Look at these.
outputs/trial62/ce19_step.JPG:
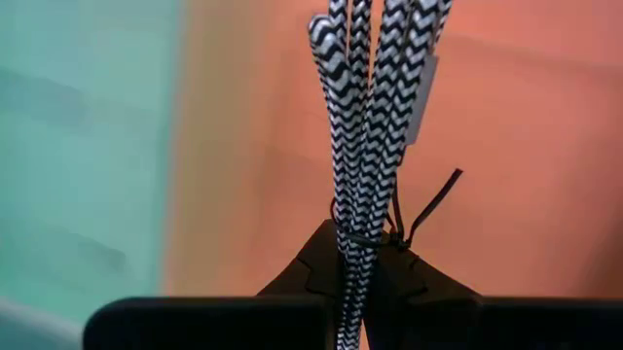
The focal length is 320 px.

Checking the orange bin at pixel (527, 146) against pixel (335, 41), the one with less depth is pixel (335, 41).
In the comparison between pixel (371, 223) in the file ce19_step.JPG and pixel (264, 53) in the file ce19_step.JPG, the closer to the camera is pixel (371, 223) in the file ce19_step.JPG.
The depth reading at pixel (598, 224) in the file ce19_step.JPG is 15 centimetres.
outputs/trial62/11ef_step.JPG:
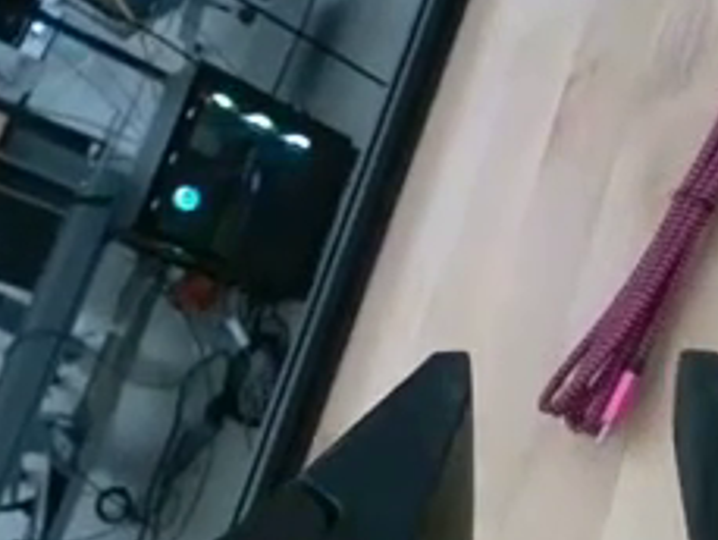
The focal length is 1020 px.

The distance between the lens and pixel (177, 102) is 254 centimetres.
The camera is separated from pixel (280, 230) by 260 centimetres.
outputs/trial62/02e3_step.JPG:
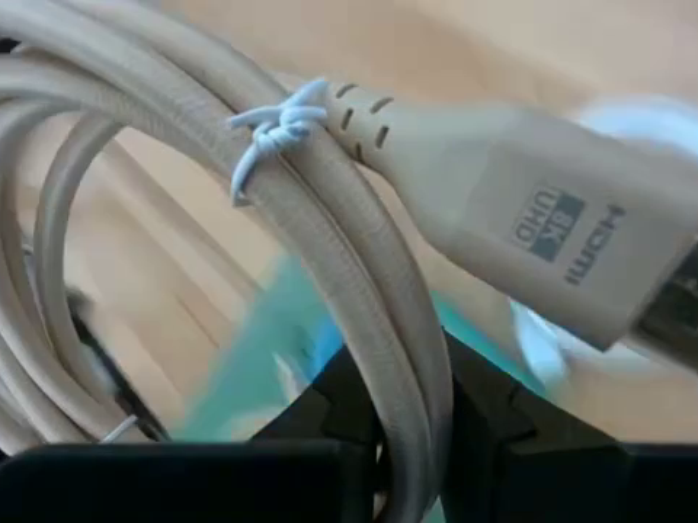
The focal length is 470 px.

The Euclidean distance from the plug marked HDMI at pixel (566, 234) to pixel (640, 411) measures 24 centimetres.
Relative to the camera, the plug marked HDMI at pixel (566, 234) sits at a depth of 6 centimetres.
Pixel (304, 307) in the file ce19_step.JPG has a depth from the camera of 3 centimetres.
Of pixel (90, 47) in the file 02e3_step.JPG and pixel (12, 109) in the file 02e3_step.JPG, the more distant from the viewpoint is pixel (12, 109) in the file 02e3_step.JPG.
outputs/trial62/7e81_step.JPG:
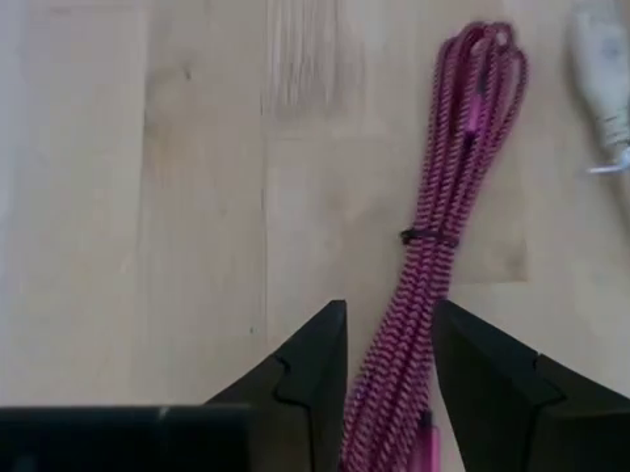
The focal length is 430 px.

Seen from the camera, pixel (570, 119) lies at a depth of 15 centimetres.
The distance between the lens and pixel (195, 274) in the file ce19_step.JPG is 20 centimetres.
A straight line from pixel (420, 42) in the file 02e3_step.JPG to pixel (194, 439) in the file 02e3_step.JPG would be 39 centimetres long.
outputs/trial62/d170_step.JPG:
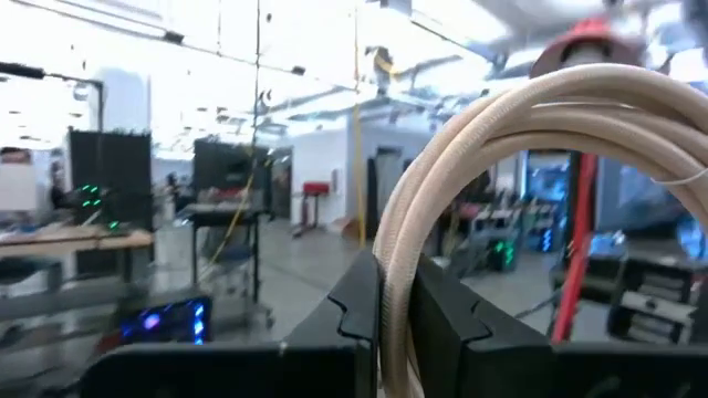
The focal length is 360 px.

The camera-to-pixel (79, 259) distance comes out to 223 centimetres.
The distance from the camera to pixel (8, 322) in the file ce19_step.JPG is 22 centimetres.
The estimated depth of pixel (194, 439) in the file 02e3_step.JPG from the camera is 43 centimetres.
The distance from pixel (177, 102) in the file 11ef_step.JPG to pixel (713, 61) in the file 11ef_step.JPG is 229 centimetres.
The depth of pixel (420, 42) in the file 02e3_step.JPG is 32 centimetres.
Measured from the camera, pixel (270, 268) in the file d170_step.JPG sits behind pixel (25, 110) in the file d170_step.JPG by 203 centimetres.
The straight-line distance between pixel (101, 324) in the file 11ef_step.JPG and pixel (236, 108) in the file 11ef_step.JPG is 74 centimetres.
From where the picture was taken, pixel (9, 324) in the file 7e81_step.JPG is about 15 centimetres away.
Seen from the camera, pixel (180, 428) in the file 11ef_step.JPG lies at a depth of 291 centimetres.
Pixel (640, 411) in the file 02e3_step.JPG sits 25 centimetres from the camera.
